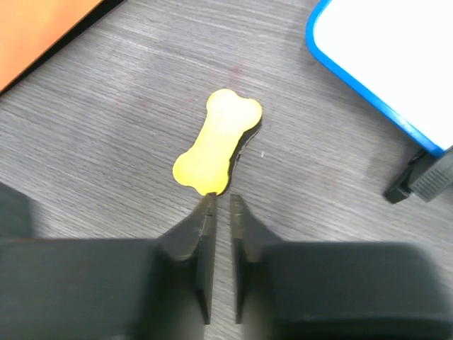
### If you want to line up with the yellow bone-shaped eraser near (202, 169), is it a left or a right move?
To bring the tool in line with the yellow bone-shaped eraser near (202, 169), nudge it left.

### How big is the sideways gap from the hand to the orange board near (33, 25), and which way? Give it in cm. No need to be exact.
The lateral shift required before the jaws line up with the orange board near (33, 25) is 16 cm left.

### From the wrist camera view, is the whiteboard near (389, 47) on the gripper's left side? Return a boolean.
False

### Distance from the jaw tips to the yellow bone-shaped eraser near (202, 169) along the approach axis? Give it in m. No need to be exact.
The yellow bone-shaped eraser near (202, 169) lies ahead of the gripper tips, along the gripper axis, by 0.03 m.

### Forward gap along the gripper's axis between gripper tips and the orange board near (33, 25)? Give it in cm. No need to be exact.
The remaining forward travel before the fingers are even with the orange board near (33, 25) is 16 cm.

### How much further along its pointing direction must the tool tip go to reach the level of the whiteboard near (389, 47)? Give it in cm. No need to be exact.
Only counting the approach direction, the whiteboard near (389, 47) is forward of the fingertip plane by 7 cm.

